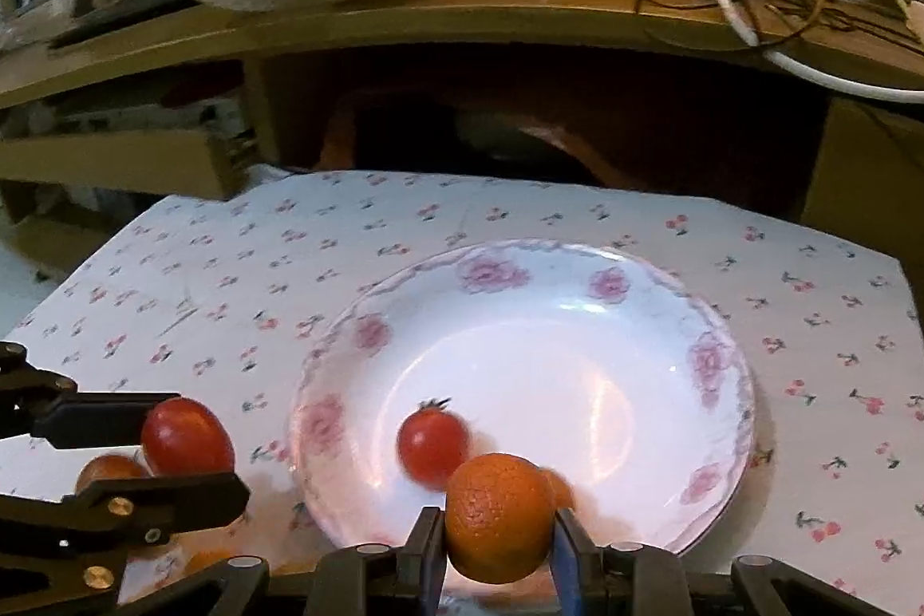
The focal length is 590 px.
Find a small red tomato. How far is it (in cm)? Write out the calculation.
Position in the image: (432, 447)
Edge pixels: (408, 476), (453, 414)
Size in pixels = √((453 − 408)² + (476 − 414)²) = 77 px
Actual size ≈ 2.9 cm
Depth = focal length × actual size ÷ size in pixels = 590 × 2.9 ÷ 77 = 22.2 cm
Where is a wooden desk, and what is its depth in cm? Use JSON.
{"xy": [417, 25], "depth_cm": 30.8}
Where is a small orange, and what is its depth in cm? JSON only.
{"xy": [498, 516], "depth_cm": 12.8}
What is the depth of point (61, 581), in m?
0.088
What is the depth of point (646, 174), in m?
0.399
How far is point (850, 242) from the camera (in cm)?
32.5
